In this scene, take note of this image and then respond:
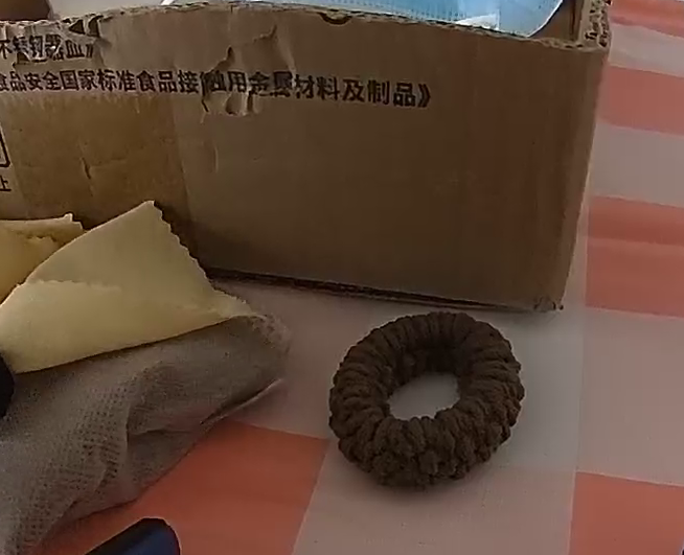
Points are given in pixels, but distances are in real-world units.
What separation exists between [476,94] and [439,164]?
0.067 feet

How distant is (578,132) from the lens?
16.3 cm

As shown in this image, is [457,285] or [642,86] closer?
[457,285]

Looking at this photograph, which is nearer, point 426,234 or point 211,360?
point 211,360

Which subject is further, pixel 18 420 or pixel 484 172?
pixel 484 172

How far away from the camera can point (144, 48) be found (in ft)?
0.576

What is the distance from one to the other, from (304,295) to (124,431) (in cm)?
7.1

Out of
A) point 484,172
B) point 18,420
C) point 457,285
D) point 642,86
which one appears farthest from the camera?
point 642,86

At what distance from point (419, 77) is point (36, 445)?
11.2 centimetres

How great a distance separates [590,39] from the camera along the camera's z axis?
0.157 meters

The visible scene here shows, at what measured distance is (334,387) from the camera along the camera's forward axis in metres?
0.173

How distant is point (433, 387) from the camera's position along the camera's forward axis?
7.18 inches

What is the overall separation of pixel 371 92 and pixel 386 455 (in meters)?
0.079

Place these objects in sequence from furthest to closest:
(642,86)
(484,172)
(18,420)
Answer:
(642,86) > (484,172) > (18,420)

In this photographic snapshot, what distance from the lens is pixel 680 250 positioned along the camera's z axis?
0.728ft

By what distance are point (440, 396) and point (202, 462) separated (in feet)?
0.189

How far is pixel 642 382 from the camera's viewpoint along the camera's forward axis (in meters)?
0.181

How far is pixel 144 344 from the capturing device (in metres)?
0.167

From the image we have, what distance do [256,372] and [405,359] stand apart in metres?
0.035

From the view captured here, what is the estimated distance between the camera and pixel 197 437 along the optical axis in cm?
17.6

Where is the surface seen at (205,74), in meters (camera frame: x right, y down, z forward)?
(-0.032, -0.048, 0.177)

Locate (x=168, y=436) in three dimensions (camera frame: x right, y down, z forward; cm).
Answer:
(-4.0, 3.5, 17.0)

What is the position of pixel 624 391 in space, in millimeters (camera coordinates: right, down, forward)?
(69, 27, 179)
